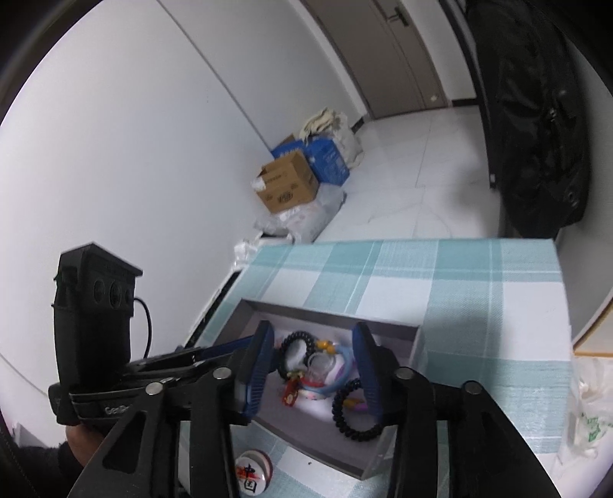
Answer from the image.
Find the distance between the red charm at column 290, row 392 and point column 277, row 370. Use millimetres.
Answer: 36 mm
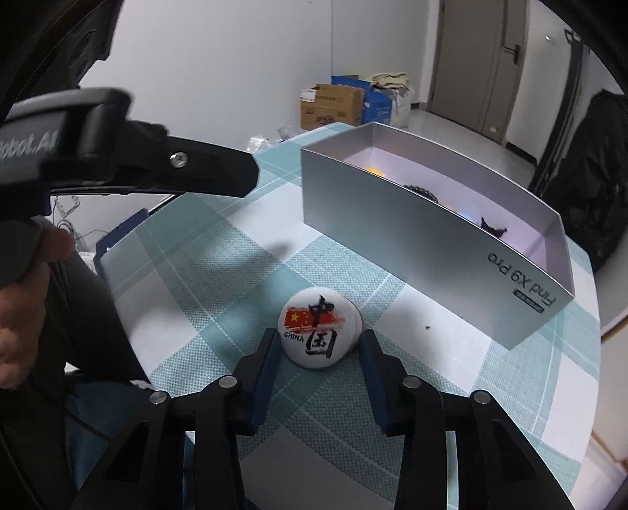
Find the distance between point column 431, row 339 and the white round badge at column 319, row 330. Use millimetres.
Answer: 67 mm
